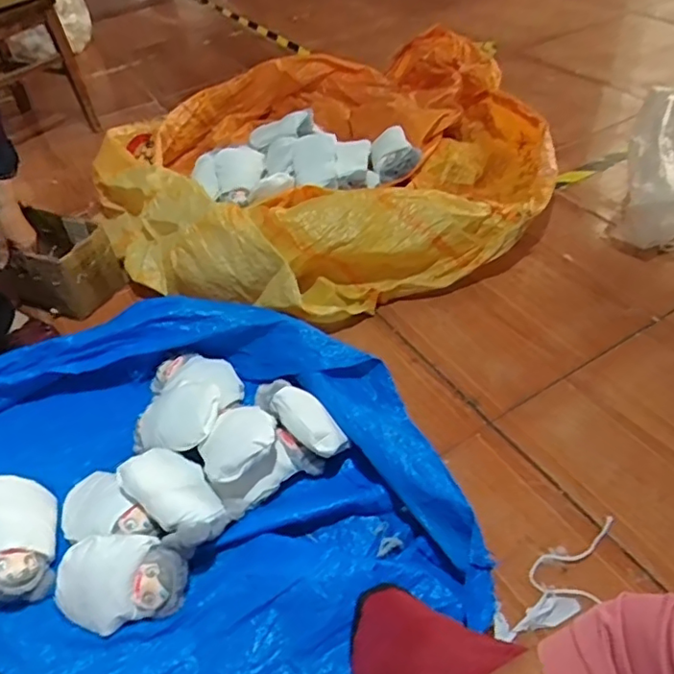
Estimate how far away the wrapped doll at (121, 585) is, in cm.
82.5
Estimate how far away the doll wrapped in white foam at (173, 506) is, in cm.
89.0
